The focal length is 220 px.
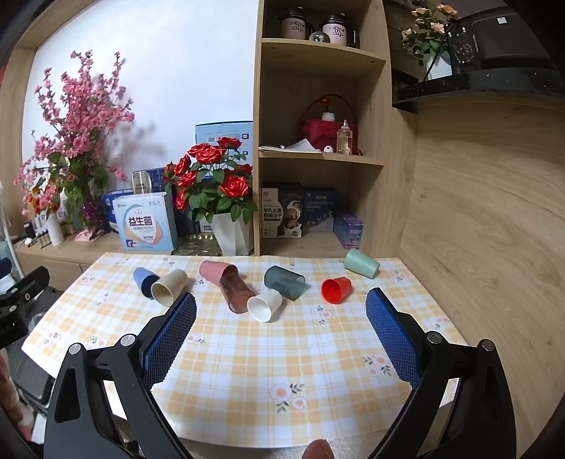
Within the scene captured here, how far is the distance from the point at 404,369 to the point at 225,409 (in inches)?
14.08

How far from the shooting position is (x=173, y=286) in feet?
1.67

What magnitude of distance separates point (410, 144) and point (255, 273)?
691mm

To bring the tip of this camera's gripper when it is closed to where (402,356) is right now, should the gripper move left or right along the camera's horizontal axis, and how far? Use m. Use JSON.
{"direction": "right", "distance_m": 0.049}

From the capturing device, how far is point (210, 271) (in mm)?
597

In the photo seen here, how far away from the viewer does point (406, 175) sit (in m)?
0.66

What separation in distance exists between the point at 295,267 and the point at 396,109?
25.46 inches

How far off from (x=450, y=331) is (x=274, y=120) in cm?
101.7

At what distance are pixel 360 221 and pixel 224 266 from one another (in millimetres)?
586

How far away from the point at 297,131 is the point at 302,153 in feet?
1.16

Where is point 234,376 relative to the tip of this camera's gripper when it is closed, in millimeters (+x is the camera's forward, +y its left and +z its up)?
(219, 85, -233)

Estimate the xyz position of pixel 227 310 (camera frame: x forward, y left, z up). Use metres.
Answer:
(0.524, 0.129, -0.191)

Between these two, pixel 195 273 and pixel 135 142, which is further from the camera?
pixel 135 142

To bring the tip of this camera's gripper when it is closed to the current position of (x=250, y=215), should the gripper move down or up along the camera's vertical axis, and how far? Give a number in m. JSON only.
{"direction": "up", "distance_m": 0.097}

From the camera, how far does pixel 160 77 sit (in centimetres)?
78.3

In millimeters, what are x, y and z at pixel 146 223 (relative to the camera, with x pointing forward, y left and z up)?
(793, 553, 47)

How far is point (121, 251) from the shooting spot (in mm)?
827

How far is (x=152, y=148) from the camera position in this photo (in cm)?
93.9

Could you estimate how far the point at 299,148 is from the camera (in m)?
0.78

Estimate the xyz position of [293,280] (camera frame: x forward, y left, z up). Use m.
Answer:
(0.547, -0.037, -0.114)

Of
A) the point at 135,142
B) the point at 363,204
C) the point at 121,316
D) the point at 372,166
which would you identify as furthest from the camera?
the point at 135,142

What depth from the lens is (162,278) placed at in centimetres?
51.9

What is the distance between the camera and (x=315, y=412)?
0.913 ft

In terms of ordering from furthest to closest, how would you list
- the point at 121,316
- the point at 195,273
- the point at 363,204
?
the point at 363,204, the point at 195,273, the point at 121,316

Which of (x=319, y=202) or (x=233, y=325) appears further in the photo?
(x=319, y=202)

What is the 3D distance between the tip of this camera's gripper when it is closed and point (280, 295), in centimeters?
41.4

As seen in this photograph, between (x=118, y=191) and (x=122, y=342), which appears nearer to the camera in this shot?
(x=122, y=342)
